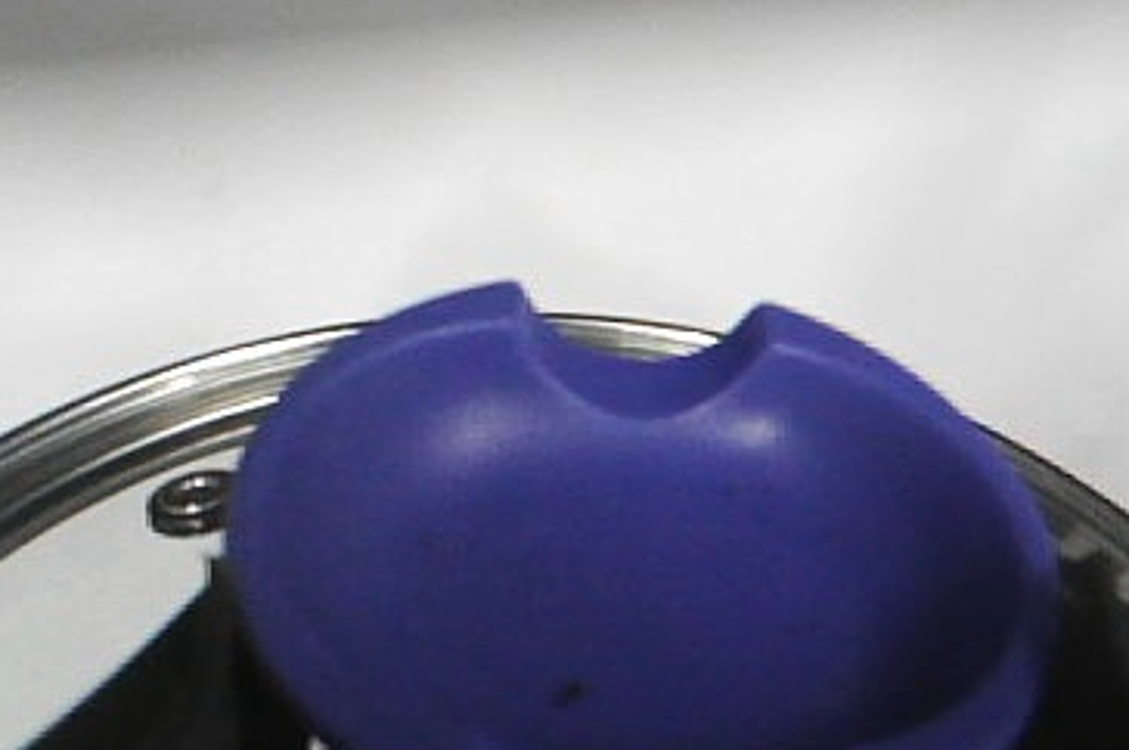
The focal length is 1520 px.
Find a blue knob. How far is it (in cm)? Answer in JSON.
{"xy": [699, 618], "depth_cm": 11.8}
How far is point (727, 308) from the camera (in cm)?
39.3
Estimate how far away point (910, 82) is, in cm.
39.2
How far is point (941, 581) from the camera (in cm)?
11.7
